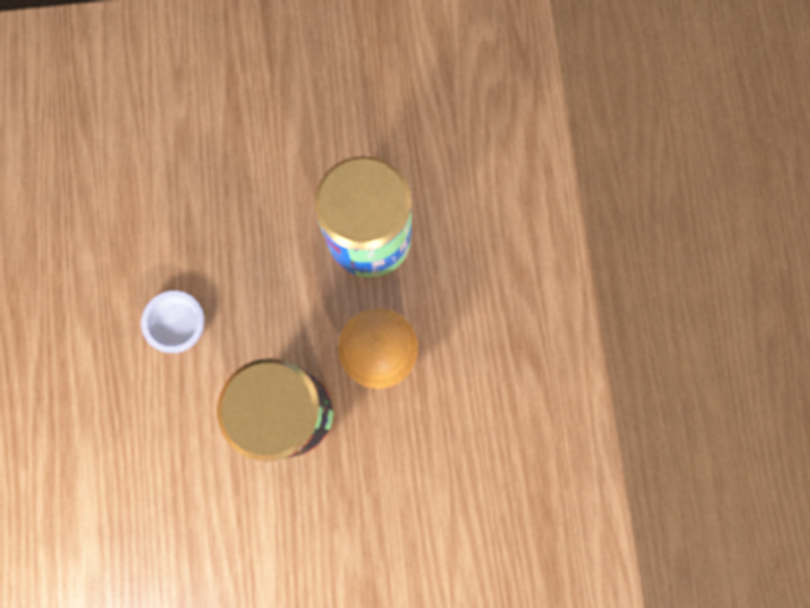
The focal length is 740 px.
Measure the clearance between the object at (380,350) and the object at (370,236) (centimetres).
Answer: about 3.4 cm
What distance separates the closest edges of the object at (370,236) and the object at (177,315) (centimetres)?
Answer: about 12.3 cm
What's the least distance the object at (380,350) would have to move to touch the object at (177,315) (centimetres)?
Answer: about 12.1 cm
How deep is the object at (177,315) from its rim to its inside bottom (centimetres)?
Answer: about 1.3 cm
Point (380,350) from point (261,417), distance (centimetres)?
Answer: about 10.8 cm
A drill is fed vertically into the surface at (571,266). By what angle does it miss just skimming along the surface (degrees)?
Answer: about 90 deg
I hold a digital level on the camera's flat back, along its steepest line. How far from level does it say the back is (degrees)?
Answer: about 10 deg
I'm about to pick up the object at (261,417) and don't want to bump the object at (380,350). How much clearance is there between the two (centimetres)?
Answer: about 2.3 cm
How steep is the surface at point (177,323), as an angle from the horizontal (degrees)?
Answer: about 0 deg
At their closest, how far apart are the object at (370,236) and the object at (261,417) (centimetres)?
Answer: about 9.6 cm
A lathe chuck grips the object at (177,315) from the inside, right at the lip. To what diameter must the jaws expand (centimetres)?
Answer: about 4.4 cm
